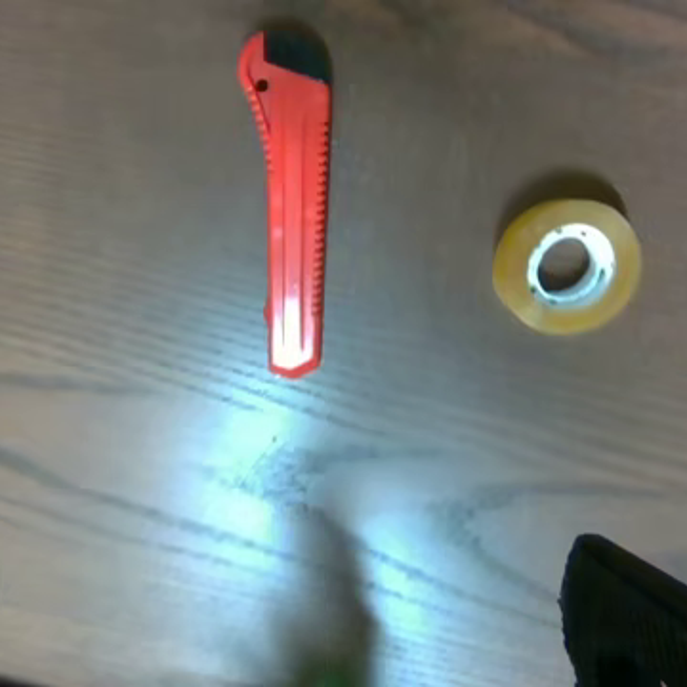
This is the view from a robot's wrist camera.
Input: Which way could the red box cutter slide in the image and risk hitting the yellow tape roll, left or right?
Output: right
Input: In standard image pixel coordinates, would the check x(the red box cutter) > x(the yellow tape roll) pass?
Output: no
